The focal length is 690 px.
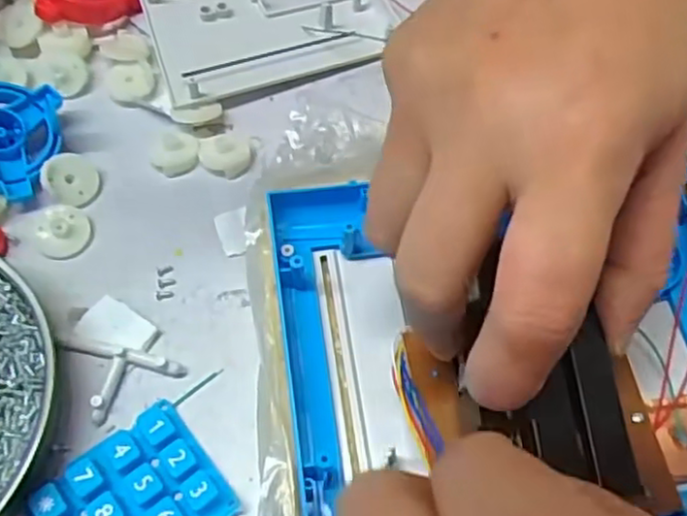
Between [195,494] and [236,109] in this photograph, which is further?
[236,109]

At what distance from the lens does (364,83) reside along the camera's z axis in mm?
342

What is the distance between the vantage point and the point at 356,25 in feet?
1.16

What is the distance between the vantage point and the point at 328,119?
0.30 m

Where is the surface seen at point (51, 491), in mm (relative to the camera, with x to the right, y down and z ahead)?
(-98, 79, 233)

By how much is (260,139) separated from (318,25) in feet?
0.24

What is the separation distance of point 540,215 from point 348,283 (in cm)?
10.9

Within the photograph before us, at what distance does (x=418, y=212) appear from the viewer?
17.0cm

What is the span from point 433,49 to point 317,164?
0.408 feet

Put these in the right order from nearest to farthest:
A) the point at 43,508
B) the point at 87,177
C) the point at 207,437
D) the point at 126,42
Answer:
the point at 43,508 < the point at 207,437 < the point at 87,177 < the point at 126,42

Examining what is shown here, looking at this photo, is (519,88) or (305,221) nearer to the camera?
(519,88)

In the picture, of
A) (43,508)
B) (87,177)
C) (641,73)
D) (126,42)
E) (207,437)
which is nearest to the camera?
(641,73)

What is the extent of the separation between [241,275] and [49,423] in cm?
9.0

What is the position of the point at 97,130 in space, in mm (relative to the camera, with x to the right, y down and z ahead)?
(-115, -60, 322)

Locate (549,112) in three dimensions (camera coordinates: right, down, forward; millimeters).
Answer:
(46, -32, 154)

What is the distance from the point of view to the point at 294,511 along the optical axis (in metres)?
0.21

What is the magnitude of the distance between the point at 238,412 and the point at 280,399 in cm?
3.4

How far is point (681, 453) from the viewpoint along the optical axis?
0.22 metres

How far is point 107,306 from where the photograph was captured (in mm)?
271

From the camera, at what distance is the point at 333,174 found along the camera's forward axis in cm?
28.1

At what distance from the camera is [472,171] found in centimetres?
16.3

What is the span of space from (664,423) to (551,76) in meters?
0.13

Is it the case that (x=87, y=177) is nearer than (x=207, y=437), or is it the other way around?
(x=207, y=437)
